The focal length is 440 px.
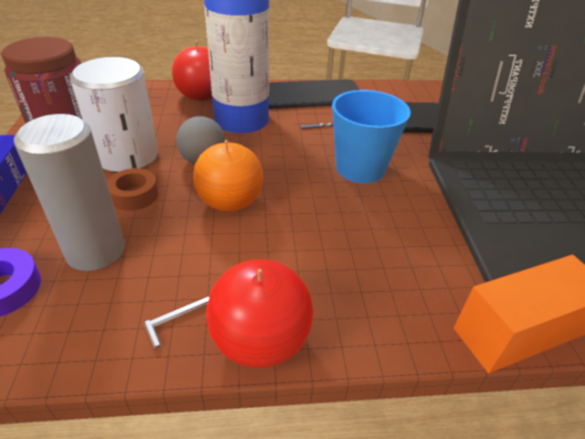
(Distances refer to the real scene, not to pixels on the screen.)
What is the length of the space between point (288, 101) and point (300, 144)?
0.102 metres

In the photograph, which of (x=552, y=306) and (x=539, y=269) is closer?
(x=552, y=306)

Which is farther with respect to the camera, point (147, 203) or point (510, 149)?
point (510, 149)

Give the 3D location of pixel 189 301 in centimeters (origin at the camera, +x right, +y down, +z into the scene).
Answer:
(-8.9, 7.1, 38.4)

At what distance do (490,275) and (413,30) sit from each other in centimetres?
219.5

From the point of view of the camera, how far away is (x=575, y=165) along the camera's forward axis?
1.790 ft

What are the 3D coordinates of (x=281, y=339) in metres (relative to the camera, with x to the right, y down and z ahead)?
(-0.007, 0.081, 0.300)

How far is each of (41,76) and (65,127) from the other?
19.4cm

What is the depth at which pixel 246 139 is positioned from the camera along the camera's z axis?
583mm

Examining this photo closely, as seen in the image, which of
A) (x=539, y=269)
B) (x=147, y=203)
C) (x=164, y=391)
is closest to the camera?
(x=164, y=391)

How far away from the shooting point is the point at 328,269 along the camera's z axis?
41.8 cm

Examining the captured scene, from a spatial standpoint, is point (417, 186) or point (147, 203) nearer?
point (147, 203)

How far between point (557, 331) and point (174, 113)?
1.718 ft

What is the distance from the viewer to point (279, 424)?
1217 mm

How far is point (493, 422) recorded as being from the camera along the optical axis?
1.247 m

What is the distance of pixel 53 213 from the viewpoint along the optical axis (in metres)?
0.355

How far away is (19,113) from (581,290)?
2.748 m

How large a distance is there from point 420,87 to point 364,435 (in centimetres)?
93.7

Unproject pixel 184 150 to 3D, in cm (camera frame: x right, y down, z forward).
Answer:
(-12.3, -7.8, 50.4)

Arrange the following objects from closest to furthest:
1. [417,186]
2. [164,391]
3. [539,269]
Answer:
[164,391]
[539,269]
[417,186]

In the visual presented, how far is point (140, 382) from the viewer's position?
0.327 m

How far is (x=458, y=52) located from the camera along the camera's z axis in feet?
1.591

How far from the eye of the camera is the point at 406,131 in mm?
610
